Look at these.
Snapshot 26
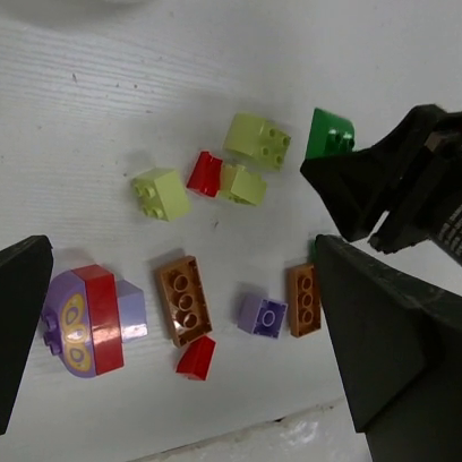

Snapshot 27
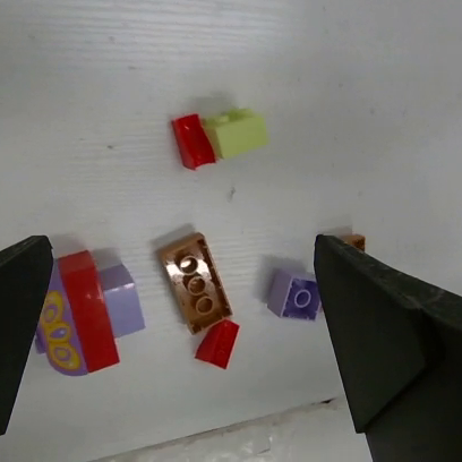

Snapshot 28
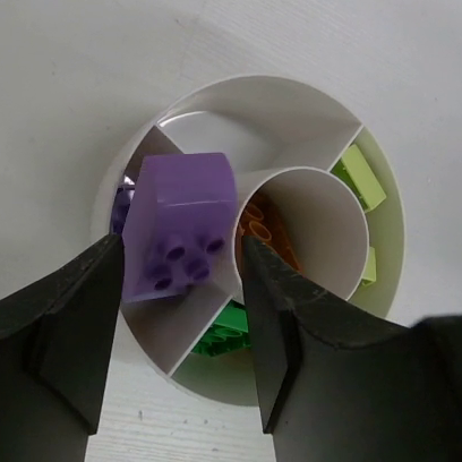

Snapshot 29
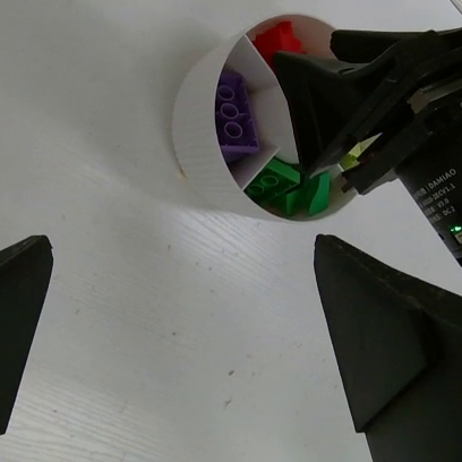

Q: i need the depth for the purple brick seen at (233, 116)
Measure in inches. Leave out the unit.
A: 12.4
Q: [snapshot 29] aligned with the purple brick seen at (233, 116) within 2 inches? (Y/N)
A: N
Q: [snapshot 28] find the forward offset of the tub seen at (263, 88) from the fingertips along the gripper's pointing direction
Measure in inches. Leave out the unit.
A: 3.4
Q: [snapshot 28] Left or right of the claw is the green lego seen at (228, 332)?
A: right
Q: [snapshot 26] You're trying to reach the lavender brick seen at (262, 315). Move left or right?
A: right
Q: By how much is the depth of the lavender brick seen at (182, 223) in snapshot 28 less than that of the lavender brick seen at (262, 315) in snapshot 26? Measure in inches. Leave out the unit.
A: 8.6
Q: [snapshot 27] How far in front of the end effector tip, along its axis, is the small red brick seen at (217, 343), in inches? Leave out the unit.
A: 1.3
